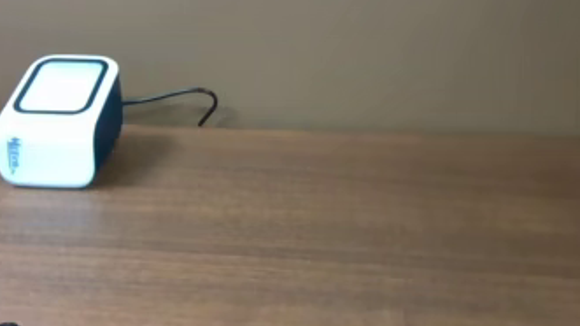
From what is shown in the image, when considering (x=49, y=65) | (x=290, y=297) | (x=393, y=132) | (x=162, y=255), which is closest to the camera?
(x=290, y=297)

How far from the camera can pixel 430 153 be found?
591 mm

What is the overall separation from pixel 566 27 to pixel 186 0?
399mm

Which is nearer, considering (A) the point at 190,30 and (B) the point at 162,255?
(B) the point at 162,255

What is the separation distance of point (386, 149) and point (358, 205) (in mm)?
118

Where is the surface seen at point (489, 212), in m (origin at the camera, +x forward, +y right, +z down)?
(0.487, 0.172, 0.043)

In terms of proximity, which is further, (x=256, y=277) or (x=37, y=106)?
(x=37, y=106)

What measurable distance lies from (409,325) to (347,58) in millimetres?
327

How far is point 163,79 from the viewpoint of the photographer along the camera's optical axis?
0.63 metres

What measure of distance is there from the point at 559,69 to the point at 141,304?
490 mm

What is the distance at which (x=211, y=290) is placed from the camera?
15.50 inches

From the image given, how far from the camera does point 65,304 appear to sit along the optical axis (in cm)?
38.0

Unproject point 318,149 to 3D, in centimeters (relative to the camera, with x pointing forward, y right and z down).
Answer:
(59.2, 3.0, -1.4)

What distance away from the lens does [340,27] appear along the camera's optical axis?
59.5 centimetres

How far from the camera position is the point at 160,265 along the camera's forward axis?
1.369 ft

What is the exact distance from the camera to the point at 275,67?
619 millimetres

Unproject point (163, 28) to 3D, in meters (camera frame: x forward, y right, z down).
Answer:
(0.606, -0.134, -0.143)

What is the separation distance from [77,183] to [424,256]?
0.30 m

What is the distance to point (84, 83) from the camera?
0.53 metres

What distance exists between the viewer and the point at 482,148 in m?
0.60

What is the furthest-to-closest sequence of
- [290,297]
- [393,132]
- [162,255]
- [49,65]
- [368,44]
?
[393,132], [368,44], [49,65], [162,255], [290,297]

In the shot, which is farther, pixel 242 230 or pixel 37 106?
pixel 37 106

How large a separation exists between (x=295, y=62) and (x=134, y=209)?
241 mm
